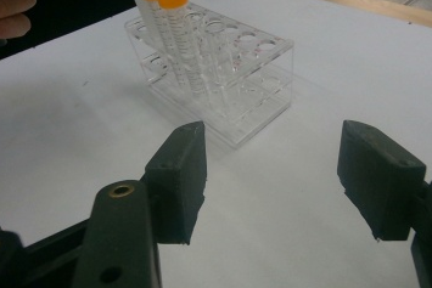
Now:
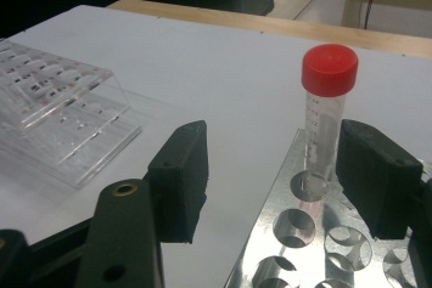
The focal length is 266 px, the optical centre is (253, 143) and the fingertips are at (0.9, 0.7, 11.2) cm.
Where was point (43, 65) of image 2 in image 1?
[222, 26]
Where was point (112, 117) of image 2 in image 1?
[275, 89]
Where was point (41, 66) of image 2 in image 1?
[222, 27]
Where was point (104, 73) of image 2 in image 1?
[286, 45]
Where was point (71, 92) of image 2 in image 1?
[256, 59]
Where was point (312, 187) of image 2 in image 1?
out of view
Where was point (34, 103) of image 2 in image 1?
[225, 64]
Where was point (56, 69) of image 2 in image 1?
[237, 33]
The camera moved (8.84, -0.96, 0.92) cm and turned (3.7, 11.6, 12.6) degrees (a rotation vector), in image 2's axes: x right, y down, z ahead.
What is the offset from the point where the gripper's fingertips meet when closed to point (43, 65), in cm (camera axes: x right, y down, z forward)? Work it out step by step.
Match in image 1: (222, 26)
Lens distortion: small
With the camera's turn undone = (222, 26) rotated by (-3.7, -11.6, -12.6) degrees = (143, 56)
Disparity in x = 143 - 43 = 100 px
Pixels from centre = 143 - 253 = -110 px
Depth = (focal length * move right - pixels from centre * move ahead) / disparity = (266 * 8.84 - (-110) * 0.92) / 100 = (2351.44 - (-101.2)) / 100 = 2452.64 / 100 = 24.5 cm
Right of the camera ≈ -19.7 cm
Down from the camera ≈ -7.3 cm
Offset = (right, down, depth) - fingertips = (-19.7, -7.3, 24.5) - (0.9, 0.7, 11.2) = (-20.6, -8.0, 13.3) cm
Between the fingers? no
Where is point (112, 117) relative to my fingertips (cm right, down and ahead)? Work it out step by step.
Match in image 1: (275, 89)
Lens distortion: small
With the camera's turn undone = (275, 89) rotated by (-3.7, -11.6, -12.6) degrees = (211, 109)
Disparity in x = 211 - 112 = 99 px
Pixels from centre = 211 - 253 = -42 px
Depth = (focal length * move right - pixels from centre * move ahead) / disparity = (266 * 8.84 - (-42) * 0.92) / 99 = (2351.44 - (-38.64)) / 99 = 2390.08 / 99 = 24.1 cm
Right of the camera = (x - centre x) * depth / focal length = (112 - 253) * 24.1 / 266 = -12.8 cm
Down from the camera = (y - centre y) * depth / focal length = (117 - 143) * 24.1 / 266 = -2.4 cm
Offset = (right, down, depth) - fingertips = (-12.8, -2.4, 24.1) - (0.9, 0.7, 11.2) = (-13.7, -3.1, 12.9) cm
Between the fingers? no
